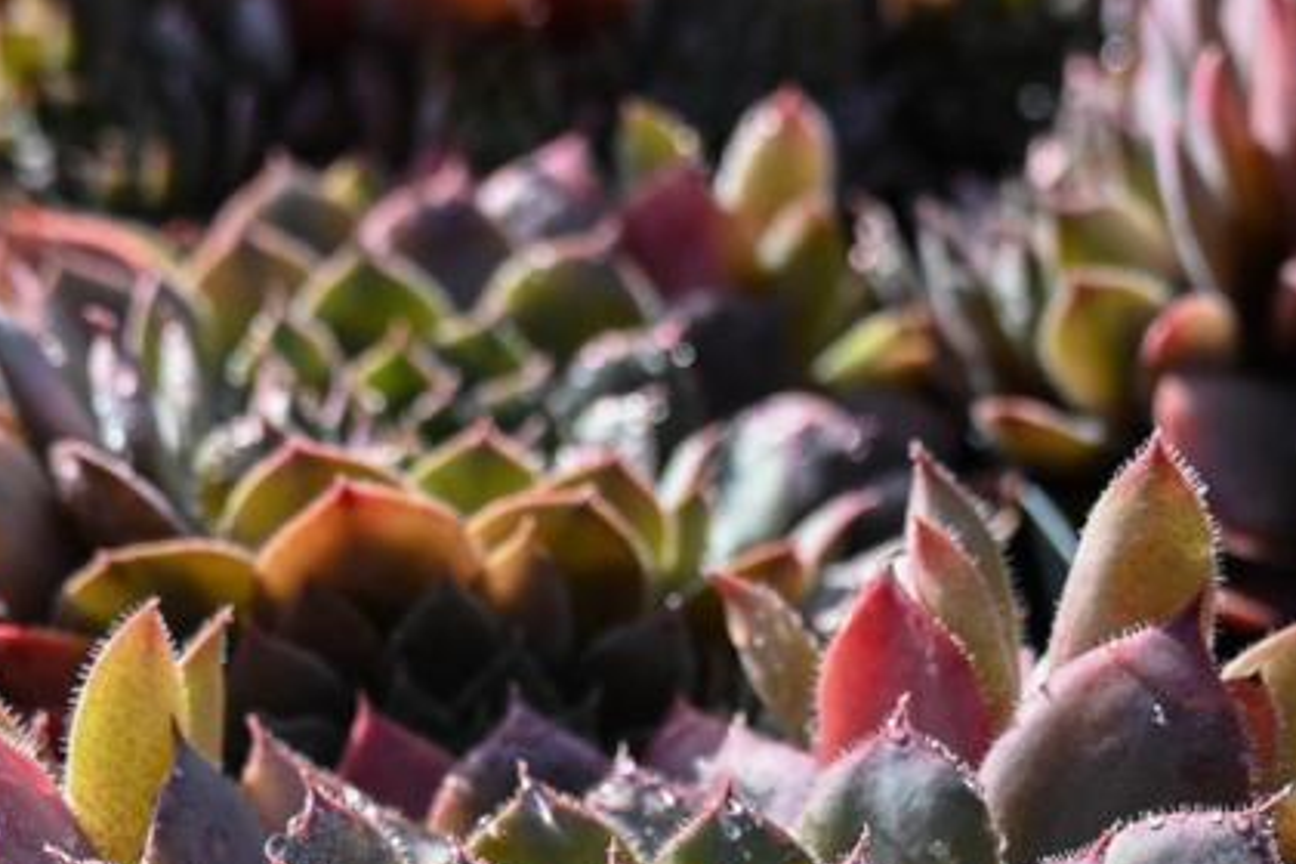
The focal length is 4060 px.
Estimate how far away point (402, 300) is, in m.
0.323
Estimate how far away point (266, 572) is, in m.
0.286
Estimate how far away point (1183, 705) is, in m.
0.240
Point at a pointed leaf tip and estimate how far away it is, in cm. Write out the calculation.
Location: (1137, 553)
Opposite edges: (1056, 664), (1186, 464)
Apparent size = sqrt((1186 - 1056)^2 + (664 - 464)^2) = 239 px
Physical size ≈ 1.5 cm
Distance = focal length * physical size / apparent size = 4060 * 1.5 / 239 = 25.5 cm
